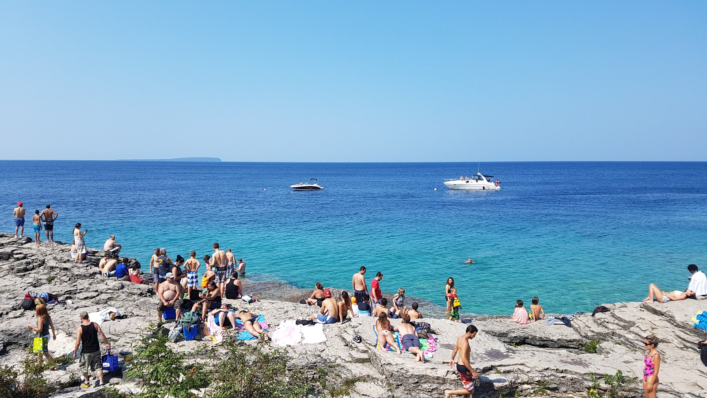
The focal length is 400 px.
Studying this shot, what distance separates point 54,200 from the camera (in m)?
58.2

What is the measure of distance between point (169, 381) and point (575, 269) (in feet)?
80.8

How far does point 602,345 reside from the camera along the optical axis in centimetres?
1248

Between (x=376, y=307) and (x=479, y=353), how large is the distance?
3863 mm

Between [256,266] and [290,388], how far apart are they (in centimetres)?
1812

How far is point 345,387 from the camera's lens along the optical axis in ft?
33.0

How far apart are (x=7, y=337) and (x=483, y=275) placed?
21924mm

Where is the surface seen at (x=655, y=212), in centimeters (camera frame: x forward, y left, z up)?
(4738, -3615, -166)

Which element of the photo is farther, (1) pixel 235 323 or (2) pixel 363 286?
(2) pixel 363 286

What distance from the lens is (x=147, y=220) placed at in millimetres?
41094

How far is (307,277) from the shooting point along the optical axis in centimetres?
2397

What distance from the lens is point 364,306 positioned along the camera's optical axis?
14.8 meters

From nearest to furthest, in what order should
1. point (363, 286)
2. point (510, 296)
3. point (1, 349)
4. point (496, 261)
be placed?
point (1, 349), point (363, 286), point (510, 296), point (496, 261)

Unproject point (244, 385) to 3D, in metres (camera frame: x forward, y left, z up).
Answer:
(7.68, 2.12, -3.61)

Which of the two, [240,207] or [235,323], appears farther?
[240,207]

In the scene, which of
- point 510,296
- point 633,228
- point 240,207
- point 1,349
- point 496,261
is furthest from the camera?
point 240,207

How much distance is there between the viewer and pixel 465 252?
96.1 feet

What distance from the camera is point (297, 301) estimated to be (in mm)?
19719

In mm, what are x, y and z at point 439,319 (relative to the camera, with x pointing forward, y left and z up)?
(13664, -2947, -4151)

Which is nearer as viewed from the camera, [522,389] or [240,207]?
[522,389]

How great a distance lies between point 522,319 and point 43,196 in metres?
75.6

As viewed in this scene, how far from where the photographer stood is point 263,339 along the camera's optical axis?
10.8 meters

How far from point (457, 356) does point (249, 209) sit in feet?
149
